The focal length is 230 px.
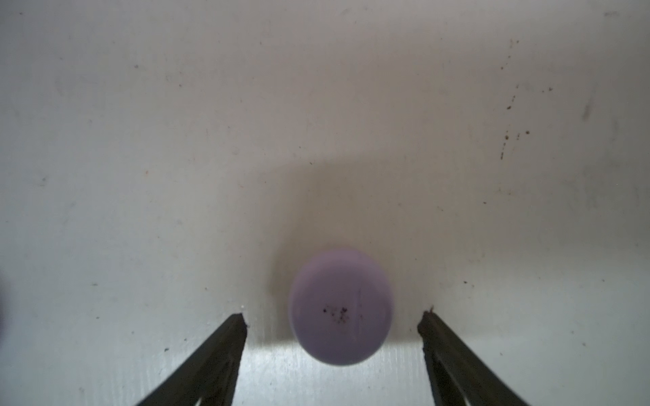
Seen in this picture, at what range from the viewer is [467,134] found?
0.126 m

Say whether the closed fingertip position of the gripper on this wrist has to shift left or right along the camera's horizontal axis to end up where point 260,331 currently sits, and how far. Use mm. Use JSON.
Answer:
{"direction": "left", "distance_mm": 36}

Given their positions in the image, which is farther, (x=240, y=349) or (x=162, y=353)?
(x=162, y=353)

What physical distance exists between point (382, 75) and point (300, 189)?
73 millimetres

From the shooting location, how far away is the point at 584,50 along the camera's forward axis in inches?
5.22

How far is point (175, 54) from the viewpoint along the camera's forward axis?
118mm

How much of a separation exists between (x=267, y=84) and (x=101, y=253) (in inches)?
4.49

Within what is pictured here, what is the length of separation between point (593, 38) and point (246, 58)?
19.9 cm

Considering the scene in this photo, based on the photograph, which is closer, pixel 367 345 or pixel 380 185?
pixel 367 345

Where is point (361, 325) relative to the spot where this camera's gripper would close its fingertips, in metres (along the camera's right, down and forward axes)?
(0.014, 0.003, 0.007)

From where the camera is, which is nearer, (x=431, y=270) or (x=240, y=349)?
(x=240, y=349)

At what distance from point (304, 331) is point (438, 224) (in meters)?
0.084

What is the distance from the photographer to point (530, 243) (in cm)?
12.5

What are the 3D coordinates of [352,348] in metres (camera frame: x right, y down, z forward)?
(0.009, 0.063, 0.100)

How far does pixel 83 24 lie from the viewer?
116 millimetres

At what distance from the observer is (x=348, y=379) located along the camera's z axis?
0.119 metres

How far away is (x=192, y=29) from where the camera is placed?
0.119m

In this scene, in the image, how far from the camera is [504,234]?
0.409ft

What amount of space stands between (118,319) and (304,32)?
6.51 inches

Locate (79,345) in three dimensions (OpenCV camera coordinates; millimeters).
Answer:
(-122, 67, 110)

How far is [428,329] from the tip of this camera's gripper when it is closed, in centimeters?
3.9

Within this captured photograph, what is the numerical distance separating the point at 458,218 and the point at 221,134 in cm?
13.2

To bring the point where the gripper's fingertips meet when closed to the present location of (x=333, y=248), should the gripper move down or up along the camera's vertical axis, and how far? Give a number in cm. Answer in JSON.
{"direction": "up", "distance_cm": 2.5}

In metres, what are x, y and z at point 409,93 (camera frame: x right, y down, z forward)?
(0.042, -0.053, 0.125)

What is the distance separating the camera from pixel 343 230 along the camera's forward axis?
0.395 feet
